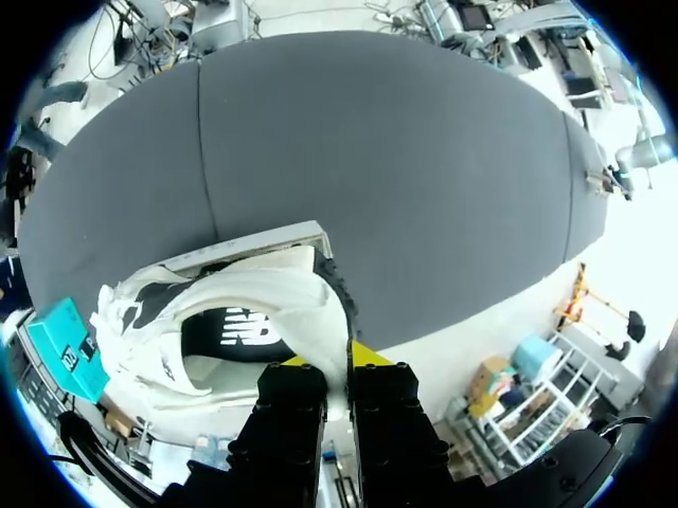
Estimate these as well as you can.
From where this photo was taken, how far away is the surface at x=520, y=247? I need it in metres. The camera is 0.493 m from the surface at x=520, y=247.
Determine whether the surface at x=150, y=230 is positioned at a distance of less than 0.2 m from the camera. no
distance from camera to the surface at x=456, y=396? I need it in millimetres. Close to 2132 mm.
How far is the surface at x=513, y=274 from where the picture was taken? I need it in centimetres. Roughly 52.0 cm.
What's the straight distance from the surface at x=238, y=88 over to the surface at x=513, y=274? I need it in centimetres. Best guess: 80.1 cm.
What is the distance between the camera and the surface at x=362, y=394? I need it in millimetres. The camera is 73 mm from the surface at x=362, y=394.
